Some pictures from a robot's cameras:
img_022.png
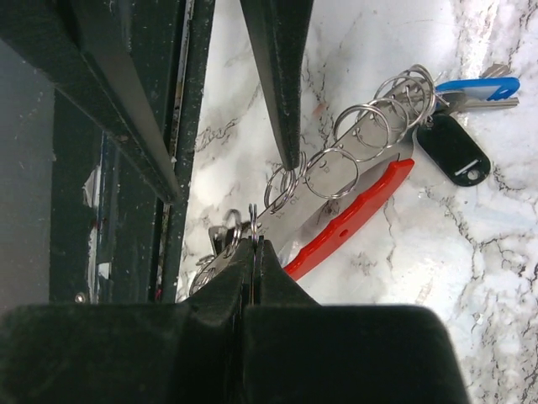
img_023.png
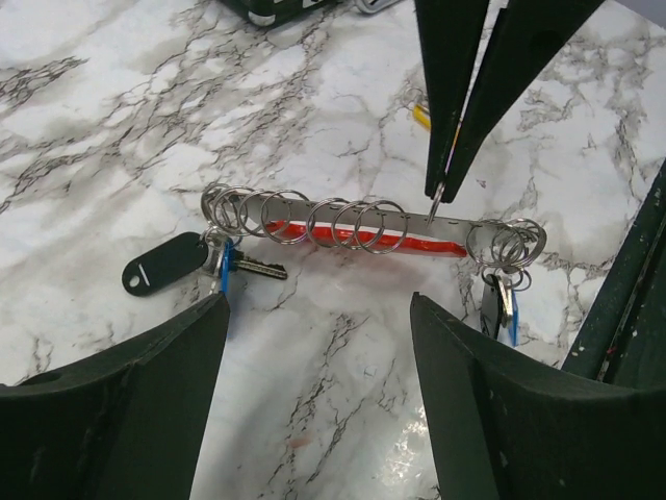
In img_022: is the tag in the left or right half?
right
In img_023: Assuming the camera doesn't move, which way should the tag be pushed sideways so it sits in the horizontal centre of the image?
right
